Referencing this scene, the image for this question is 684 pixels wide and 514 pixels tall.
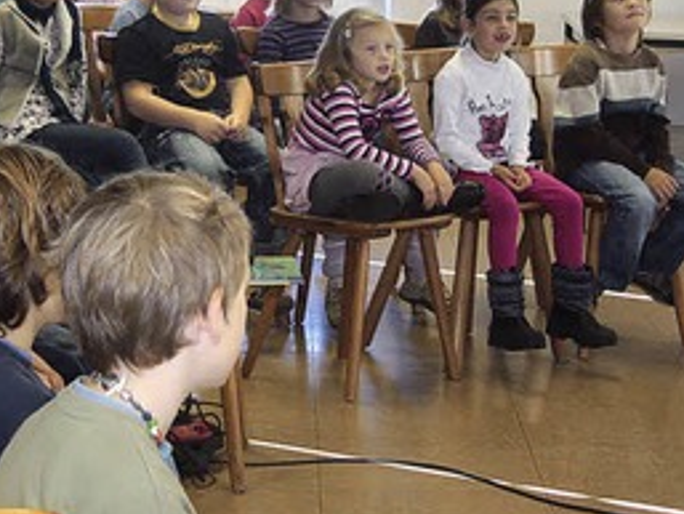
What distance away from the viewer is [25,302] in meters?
2.15

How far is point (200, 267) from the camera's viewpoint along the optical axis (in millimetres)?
1856

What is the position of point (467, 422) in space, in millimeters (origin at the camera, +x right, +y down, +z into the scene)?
(303, 401, 4551)

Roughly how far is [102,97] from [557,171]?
1497mm

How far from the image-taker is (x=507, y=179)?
516 cm

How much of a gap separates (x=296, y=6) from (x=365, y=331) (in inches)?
46.7

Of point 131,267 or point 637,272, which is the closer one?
point 131,267

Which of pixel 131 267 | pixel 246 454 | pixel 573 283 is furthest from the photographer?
pixel 573 283

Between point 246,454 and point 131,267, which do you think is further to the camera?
point 246,454

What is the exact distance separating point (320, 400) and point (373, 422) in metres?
0.22

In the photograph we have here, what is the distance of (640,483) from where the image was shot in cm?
415

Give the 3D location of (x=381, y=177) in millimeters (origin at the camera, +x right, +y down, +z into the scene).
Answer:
(103, -207, 4806)

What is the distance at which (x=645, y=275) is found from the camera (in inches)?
214

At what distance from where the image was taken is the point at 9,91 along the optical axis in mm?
5209

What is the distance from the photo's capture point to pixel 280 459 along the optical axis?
4.21 meters

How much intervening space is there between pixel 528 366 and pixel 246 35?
60.3 inches

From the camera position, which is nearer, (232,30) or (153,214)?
(153,214)

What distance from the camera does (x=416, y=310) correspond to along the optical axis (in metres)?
5.65

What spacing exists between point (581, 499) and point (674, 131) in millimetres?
4322

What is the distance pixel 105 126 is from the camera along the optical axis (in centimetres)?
528

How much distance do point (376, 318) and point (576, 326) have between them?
1.80 feet

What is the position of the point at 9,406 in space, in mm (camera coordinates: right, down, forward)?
(-374, 168, 2065)

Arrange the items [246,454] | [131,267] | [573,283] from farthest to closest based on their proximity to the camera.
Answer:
[573,283], [246,454], [131,267]
